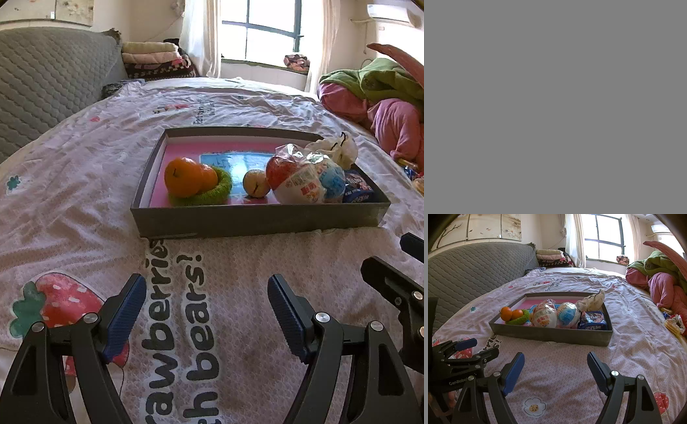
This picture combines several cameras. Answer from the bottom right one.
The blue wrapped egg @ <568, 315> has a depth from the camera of 7.7 inches.
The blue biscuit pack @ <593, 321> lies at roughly 7.7 inches from the camera.
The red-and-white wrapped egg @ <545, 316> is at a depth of 7.5 inches.
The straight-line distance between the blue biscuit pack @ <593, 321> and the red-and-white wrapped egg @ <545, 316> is 3.9 inches.
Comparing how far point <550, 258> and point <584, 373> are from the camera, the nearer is point <584, 373>.
